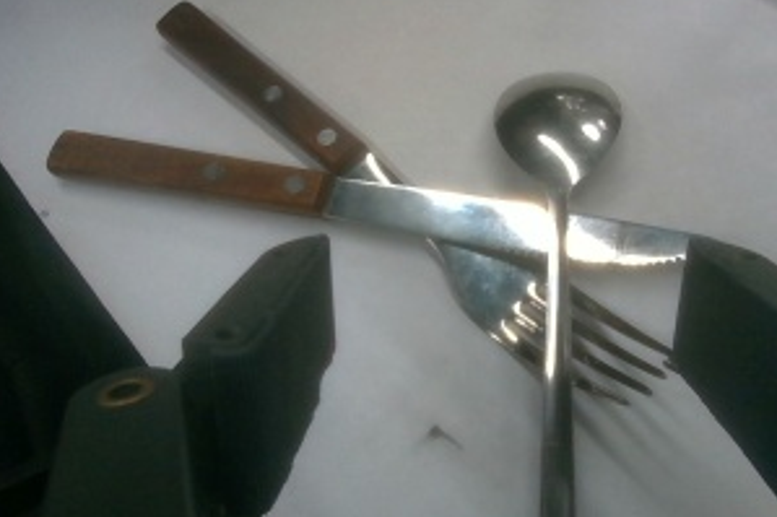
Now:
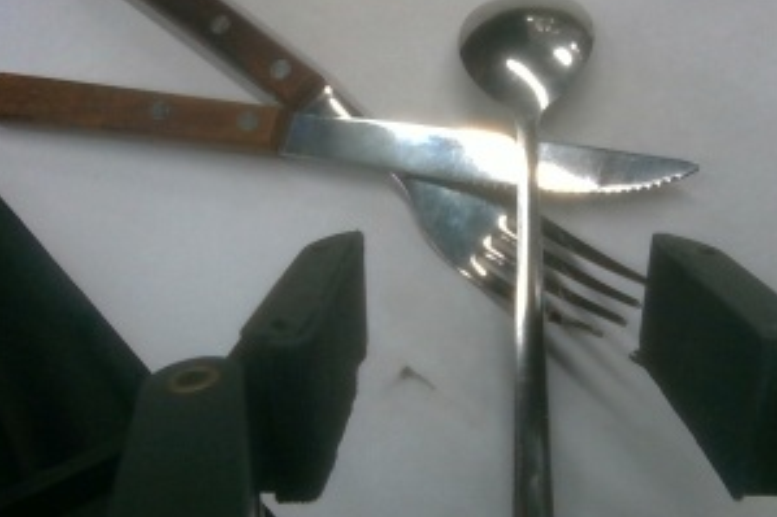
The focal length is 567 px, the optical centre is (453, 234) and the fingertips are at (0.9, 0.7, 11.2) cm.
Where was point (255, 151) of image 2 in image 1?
[301, 213]
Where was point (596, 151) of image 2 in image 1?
[623, 225]
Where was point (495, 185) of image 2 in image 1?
[526, 253]
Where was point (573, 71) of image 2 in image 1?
[601, 147]
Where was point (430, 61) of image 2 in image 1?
[467, 134]
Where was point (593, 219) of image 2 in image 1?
[620, 289]
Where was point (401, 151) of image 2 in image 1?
[437, 218]
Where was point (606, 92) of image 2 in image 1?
[633, 168]
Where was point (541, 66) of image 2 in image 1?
[572, 142]
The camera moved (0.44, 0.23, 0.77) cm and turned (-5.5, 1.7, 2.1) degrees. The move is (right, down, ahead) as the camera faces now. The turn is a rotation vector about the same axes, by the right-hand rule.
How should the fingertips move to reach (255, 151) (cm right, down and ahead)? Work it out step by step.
Same point in image 1: (301, 213)
Lens distortion: small
Without the rotation = (301, 213) rotated by (5.5, -1.7, -2.1) degrees = (280, 164)
Disparity in x = 280 - 255 = 25 px
Pixels from centre = 280 - 453 = -173 px
Depth = (focal length · move right - pixels from centre · move ahead) / disparity = (567 · 0.44 - (-173) · 0.77) / 25 = (249.48 - (-133.21)) / 25 = 382.69 / 25 = 15.3 cm
Right of the camera = (x - centre x) · depth / focal length = (255 - 453) · 15.3 / 567 = -5.3 cm
Down from the camera = (y - centre y) · depth / focal length = (151 - 234) · 15.3 / 567 = -2.2 cm
Offset = (right, down, depth) - fingertips = (-5.3, -2.2, 15.3) - (0.9, 0.7, 11.2) = (-6.2, -2.9, 4.1) cm
Between the fingers? no
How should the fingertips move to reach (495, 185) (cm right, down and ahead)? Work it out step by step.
Same point in image 1: (526, 253)
Lens distortion: small
Without the rotation = (526, 253) rotated by (5.5, -1.7, -2.1) degrees = (509, 196)
Disparity in x = 509 - 495 = 14 px
Pixels from centre = 509 - 453 = 56 px
Depth = (focal length · move right - pixels from centre · move ahead) / disparity = (567 · 0.44 - 56 · 0.77) / 14 = (249.48 - 43.12) / 14 = 206.36 / 14 = 14.7 cm
Right of the camera = (x - centre x) · depth / focal length = (495 - 453) · 14.7 / 567 = 1.1 cm
Down from the camera = (y - centre y) · depth / focal length = (185 - 234) · 14.7 / 567 = -1.3 cm
Offset = (right, down, depth) - fingertips = (1.1, -1.3, 14.7) - (0.9, 0.7, 11.2) = (0.2, -2.0, 3.5) cm
Between the fingers? no
